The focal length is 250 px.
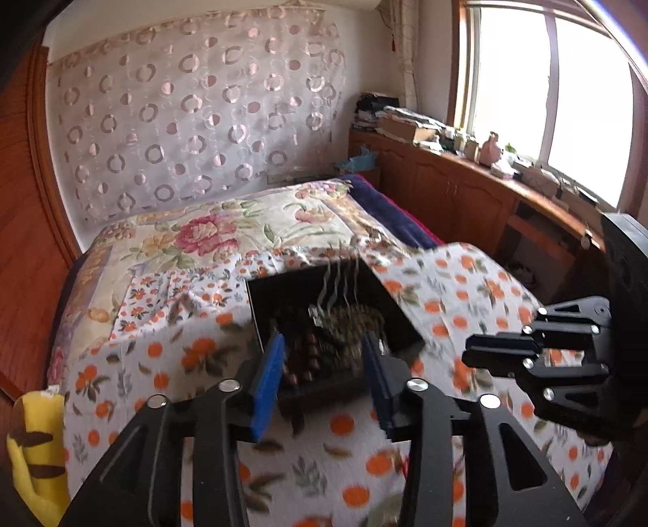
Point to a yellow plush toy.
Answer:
(37, 450)

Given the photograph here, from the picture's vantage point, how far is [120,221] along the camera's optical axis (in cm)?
91.7

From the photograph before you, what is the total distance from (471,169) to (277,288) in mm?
1341

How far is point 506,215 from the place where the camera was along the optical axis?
1002 millimetres

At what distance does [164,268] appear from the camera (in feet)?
2.44

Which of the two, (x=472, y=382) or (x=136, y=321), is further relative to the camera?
(x=136, y=321)

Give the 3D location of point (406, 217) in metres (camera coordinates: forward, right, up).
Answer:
(1.041, 0.369, 0.258)

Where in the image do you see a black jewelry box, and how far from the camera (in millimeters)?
(401, 320), 214 millimeters

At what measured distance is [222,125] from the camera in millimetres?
1460

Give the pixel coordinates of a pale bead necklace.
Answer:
(357, 320)

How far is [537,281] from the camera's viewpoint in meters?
1.16

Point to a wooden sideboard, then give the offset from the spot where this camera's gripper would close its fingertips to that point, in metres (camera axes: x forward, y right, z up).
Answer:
[466, 195], offset (1.063, 0.809, 0.492)

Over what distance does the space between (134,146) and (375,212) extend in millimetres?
1699

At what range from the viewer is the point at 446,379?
0.709ft

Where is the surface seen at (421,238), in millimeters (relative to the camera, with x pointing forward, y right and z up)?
(928, 388, 149)

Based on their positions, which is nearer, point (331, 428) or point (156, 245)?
point (331, 428)

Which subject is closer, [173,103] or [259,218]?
[259,218]

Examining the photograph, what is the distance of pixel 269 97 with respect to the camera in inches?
57.82

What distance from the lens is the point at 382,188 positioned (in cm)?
182.8

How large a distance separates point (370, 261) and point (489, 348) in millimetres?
540

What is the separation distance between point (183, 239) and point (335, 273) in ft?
2.83
